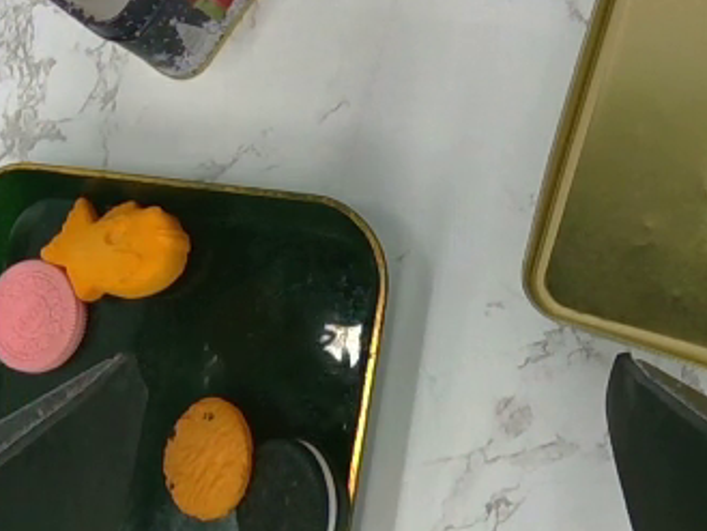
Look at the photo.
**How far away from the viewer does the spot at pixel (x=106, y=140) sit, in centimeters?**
34.8

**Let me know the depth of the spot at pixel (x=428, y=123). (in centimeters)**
30.3

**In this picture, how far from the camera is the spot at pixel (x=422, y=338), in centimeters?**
29.5

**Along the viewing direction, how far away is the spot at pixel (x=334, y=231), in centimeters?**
30.1

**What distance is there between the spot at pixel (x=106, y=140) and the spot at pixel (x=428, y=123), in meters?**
0.136

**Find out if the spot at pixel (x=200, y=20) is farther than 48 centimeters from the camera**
No.

